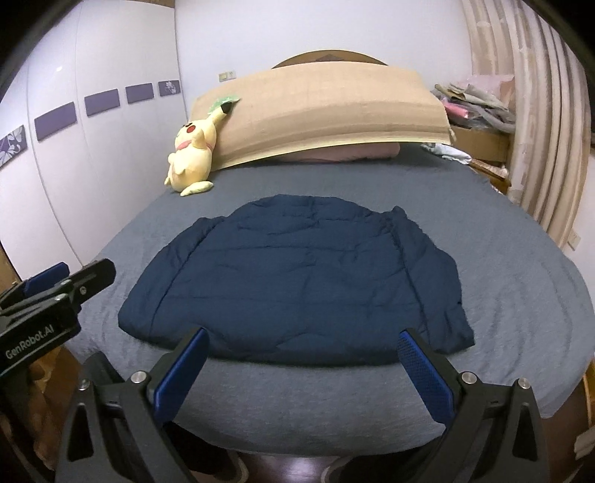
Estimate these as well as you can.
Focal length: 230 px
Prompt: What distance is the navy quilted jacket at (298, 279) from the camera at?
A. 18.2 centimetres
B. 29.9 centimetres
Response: B

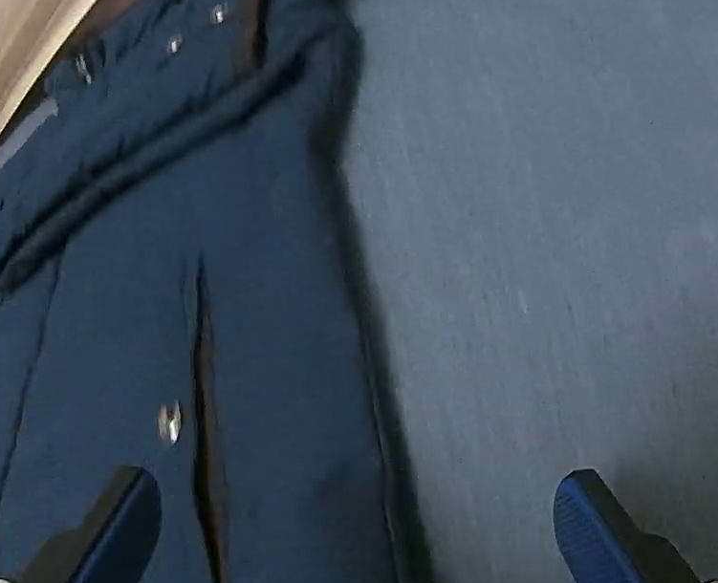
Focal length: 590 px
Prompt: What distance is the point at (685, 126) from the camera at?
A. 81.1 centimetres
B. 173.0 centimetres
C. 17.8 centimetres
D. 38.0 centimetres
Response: C

